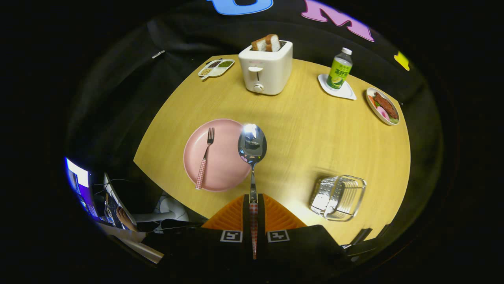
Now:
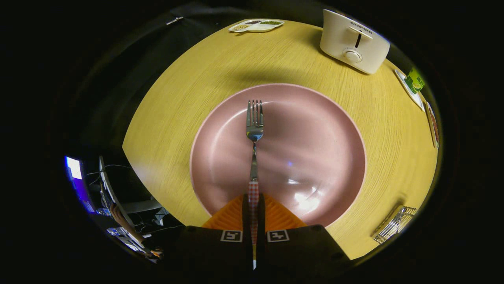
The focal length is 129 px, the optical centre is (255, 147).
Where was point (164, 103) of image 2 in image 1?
[165, 131]
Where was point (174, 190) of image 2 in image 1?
[172, 175]
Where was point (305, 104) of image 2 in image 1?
[227, 126]
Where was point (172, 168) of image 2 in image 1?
[171, 163]
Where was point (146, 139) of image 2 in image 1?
[155, 151]
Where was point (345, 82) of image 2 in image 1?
[256, 107]
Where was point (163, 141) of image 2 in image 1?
[167, 150]
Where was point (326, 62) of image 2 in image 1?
[247, 96]
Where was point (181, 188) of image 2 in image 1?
[176, 173]
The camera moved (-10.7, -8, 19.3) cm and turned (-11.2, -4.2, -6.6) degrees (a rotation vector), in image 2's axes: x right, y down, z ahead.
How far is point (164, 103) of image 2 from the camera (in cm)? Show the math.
Same point in image 1: (165, 131)
Lens distortion: too large to triangulate
Depth by eye ≈ 20.4 cm
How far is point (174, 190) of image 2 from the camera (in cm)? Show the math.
Same point in image 1: (172, 175)
Lens distortion: too large to triangulate
Depth by eye ≈ 17.3 cm
